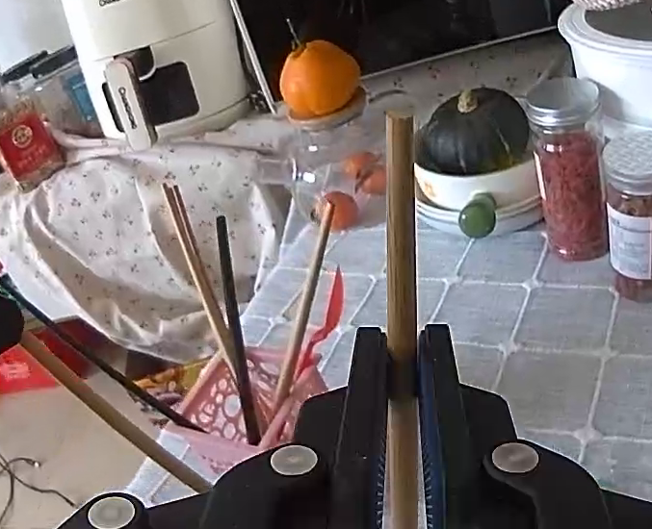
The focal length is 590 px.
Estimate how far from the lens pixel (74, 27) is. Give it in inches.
It's 28 inches away.
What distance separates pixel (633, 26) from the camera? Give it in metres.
0.39 metres from the camera.
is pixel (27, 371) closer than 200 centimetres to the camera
yes
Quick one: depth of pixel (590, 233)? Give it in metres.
Somewhere near 0.45 metres.
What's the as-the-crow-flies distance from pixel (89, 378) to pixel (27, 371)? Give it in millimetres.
I'd say 138 millimetres.
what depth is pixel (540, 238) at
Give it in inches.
20 inches.
